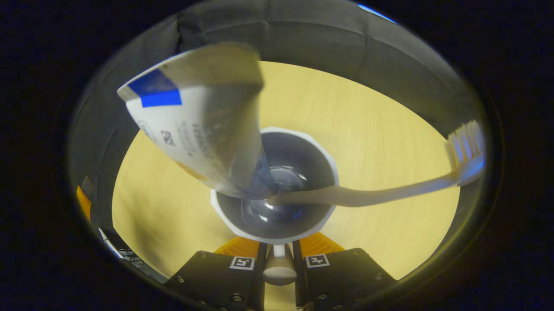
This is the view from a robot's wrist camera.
- If you stretched a string from the white cup at pixel column 331, row 164 straight to pixel column 261, row 249, how long would it be? Report lengths in meters. Leave out the unit.
= 0.086
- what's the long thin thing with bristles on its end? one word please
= toothbrush
- Compared with pixel column 191, row 215, is pixel column 243, row 254 farther from the camera? (yes/no)
= no
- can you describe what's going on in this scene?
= a gripper with black and orange fingers is at the handle of a white cup with a dark grey inside. a toothbrush and a white tube-like package with a blue patch are standing in the cup. they're over a pale yellow, wood-like surface with a dark wall or cover around it.
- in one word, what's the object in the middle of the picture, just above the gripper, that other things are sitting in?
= cup
- How far does the camera sit from the white cup at pixel column 331, row 164? Report lengths in meters. Leave out the unit.
= 0.094
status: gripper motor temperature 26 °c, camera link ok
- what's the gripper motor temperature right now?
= the gripper motor is at 26 °c.
- Is pixel column 236, row 222 nearer the camera than pixel column 186, row 248 is? (yes/no)
= yes
